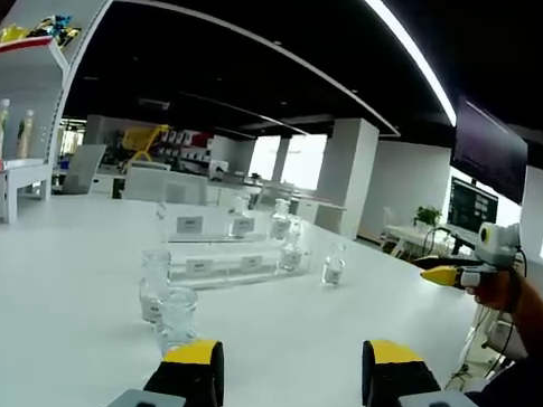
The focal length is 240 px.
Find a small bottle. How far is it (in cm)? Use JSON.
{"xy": [335, 263], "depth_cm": 51.6}
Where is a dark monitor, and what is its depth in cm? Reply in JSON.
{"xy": [471, 207], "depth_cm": 85.9}
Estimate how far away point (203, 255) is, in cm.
38.2
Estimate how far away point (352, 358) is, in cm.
27.4
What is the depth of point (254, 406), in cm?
17.3
